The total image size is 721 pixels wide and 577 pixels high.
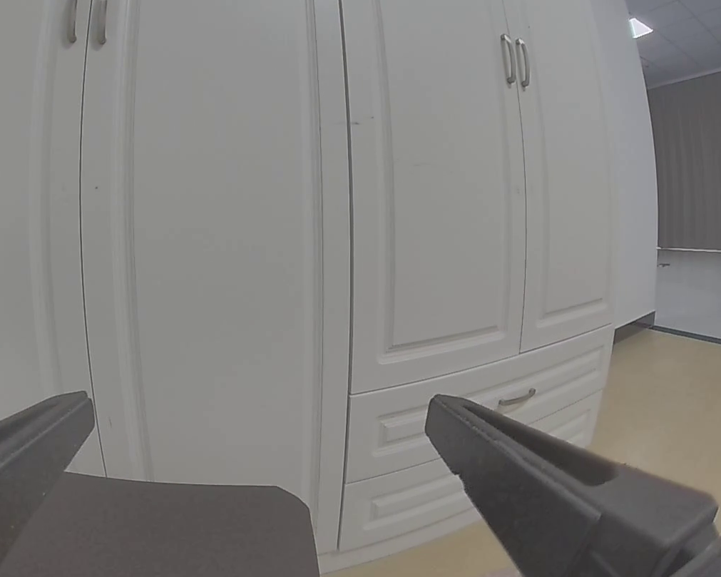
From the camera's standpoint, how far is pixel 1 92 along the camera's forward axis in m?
0.299

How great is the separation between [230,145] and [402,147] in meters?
0.283

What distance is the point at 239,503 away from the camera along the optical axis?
0.362 meters

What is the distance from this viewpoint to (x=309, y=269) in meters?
0.555

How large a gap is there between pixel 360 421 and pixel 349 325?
7.02 inches

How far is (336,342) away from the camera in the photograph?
0.599m

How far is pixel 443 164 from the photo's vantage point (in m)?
0.634

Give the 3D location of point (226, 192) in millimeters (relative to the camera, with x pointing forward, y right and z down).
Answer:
(478, -184, -132)

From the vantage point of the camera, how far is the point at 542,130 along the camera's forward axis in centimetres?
74.2

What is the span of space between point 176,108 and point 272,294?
304 millimetres

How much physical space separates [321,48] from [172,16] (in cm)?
23.7

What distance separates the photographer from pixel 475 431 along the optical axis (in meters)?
0.087

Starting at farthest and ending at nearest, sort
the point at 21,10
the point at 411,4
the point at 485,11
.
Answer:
the point at 485,11
the point at 411,4
the point at 21,10

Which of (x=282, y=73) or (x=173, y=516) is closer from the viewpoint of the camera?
(x=173, y=516)

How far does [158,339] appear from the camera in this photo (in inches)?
18.69

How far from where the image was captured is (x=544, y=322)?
2.708 ft

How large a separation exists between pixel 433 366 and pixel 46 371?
0.639 metres

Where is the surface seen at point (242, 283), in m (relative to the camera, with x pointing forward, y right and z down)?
(0.514, -0.167, -0.005)

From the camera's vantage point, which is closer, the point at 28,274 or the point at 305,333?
the point at 28,274

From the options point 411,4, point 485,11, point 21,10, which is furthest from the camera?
point 485,11

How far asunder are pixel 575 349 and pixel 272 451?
744 millimetres

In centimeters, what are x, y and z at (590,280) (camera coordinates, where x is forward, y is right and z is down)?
(89.2, 57.7, -0.1)

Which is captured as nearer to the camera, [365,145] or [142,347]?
[142,347]
